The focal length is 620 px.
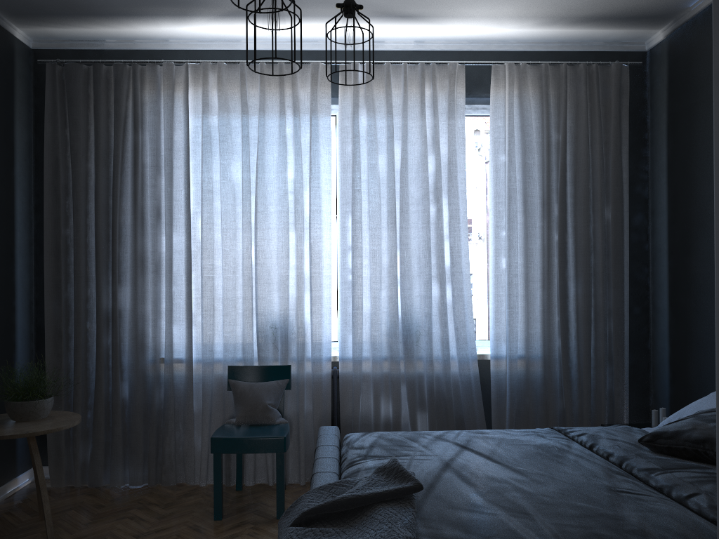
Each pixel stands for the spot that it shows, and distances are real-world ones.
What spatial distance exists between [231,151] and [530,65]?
6.79 ft

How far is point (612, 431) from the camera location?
2.93m

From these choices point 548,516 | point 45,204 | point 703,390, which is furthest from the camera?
point 45,204

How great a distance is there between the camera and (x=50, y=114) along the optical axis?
159 inches

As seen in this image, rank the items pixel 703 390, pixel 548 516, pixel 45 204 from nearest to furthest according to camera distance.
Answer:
pixel 548 516 → pixel 703 390 → pixel 45 204

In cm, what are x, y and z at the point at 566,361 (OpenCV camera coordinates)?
(137, 54, 412)

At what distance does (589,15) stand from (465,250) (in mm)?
1666

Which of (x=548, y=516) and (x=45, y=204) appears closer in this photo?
(x=548, y=516)

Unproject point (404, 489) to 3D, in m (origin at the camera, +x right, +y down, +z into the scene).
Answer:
(0.14, 0.66, 1.94)

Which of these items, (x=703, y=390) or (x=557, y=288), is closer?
(x=703, y=390)

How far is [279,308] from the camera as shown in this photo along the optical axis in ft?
13.4

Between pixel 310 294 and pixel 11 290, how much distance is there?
1.91m

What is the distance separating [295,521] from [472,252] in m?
3.07

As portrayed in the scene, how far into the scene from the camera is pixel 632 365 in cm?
440

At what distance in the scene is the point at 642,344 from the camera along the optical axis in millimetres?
4401

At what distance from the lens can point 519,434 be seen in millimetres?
2960

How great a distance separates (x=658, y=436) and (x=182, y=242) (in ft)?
9.80

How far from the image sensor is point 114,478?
4058mm

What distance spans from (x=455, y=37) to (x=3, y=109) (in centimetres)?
297

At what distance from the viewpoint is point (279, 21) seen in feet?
8.09

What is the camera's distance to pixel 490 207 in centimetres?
416

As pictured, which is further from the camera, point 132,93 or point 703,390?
point 132,93

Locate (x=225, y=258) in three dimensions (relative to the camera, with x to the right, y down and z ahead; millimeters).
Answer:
(-876, -136, 4056)
